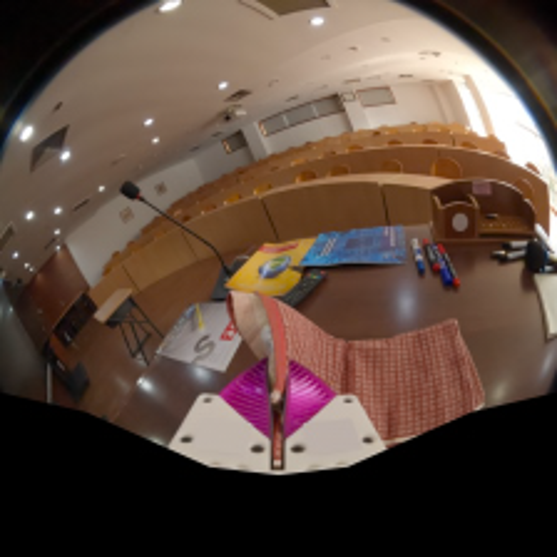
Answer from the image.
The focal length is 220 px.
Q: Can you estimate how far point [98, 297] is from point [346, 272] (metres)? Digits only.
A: 5.26
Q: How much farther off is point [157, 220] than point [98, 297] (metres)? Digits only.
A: 1.94
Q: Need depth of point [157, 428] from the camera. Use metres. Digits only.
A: 0.31
